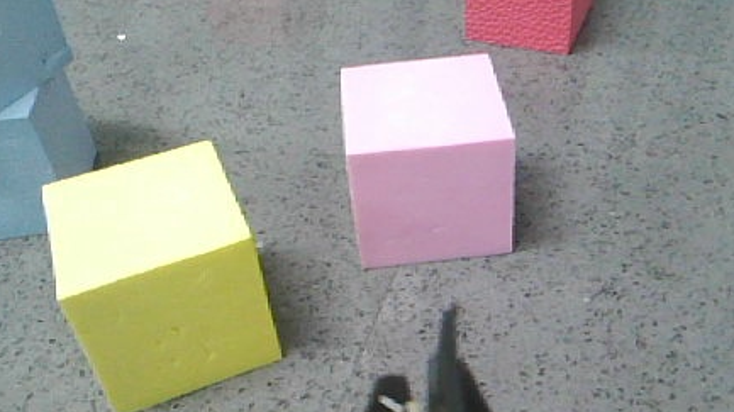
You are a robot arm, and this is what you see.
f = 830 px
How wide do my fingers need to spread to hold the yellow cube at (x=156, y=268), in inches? I'd put it at 2.4 inches.
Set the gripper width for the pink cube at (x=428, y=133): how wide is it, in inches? 2.4 inches
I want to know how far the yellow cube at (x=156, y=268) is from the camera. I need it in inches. Its depth is about 10.3 inches.
